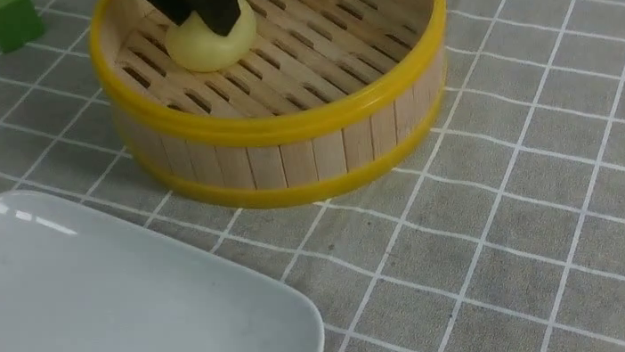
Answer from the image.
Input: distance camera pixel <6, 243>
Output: Roughly 46.9 cm
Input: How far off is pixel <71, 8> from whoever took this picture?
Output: Roughly 65.2 cm
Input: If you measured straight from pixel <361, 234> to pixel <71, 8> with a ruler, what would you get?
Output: Roughly 33.3 cm
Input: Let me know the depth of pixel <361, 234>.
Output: Roughly 45.9 cm
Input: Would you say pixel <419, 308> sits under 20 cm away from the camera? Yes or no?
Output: No
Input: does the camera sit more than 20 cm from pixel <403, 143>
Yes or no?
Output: Yes
